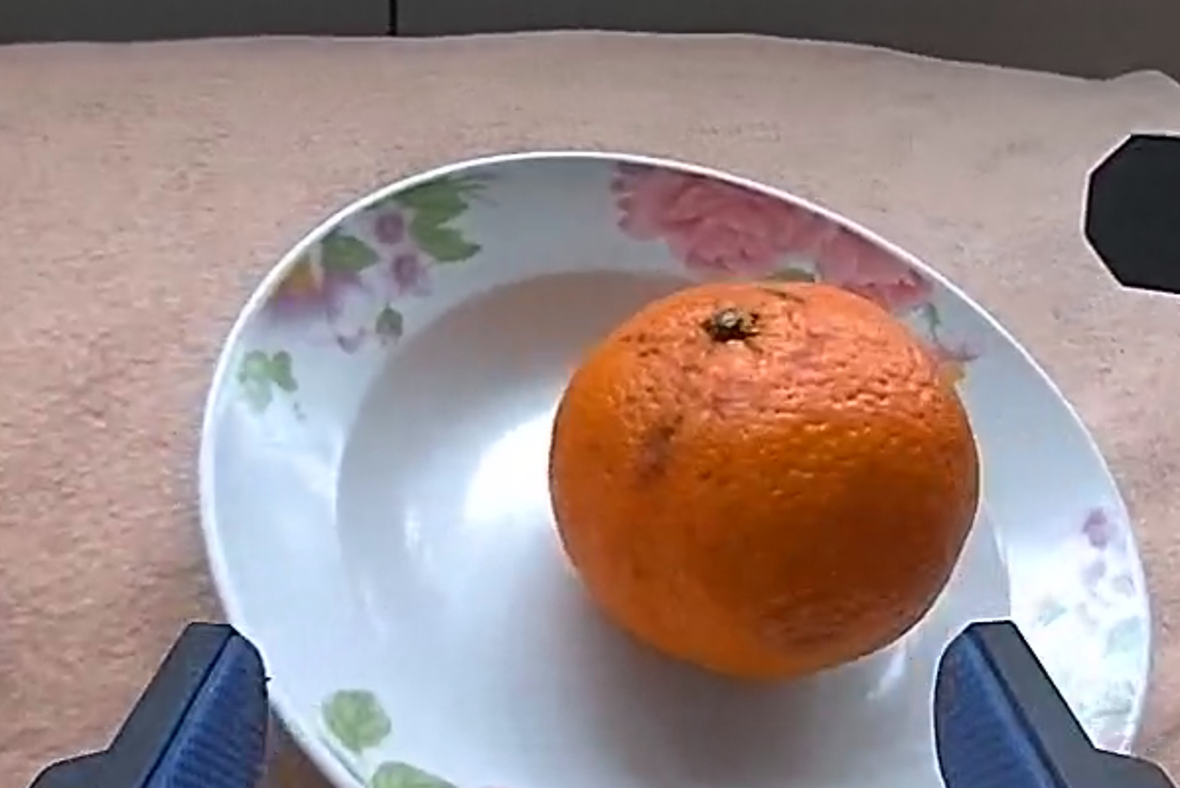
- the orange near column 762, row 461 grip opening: 7.0 centimetres.
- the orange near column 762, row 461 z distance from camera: 18.4 centimetres.
